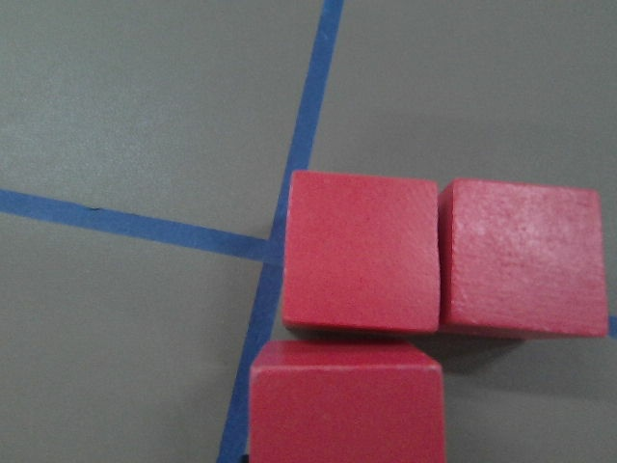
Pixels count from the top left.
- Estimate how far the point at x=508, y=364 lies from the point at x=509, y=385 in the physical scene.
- 0.8 centimeters
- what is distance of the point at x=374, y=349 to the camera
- 14.2 centimeters
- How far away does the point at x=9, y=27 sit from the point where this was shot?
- 21.3 centimeters
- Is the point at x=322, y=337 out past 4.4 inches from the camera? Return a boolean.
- True
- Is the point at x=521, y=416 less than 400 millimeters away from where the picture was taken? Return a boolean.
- True
